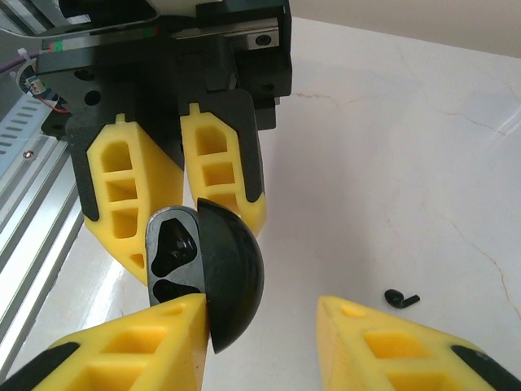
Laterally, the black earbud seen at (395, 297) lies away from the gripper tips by 12 cm right.
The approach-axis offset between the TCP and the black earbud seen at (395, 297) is 15 cm.
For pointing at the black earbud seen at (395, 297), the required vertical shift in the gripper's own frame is down.
